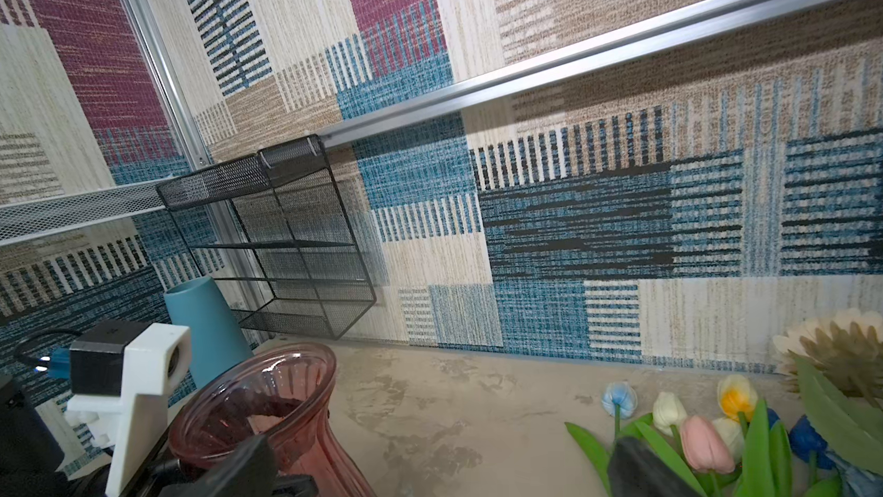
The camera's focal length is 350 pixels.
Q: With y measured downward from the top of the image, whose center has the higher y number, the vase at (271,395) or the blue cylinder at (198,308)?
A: The vase
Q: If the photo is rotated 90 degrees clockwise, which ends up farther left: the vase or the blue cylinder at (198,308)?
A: The vase
